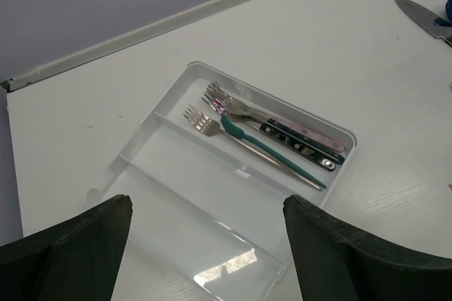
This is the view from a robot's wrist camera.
From the fingertips, the distance to the forks located at (222, 107) comes to thirty-two centimetres.
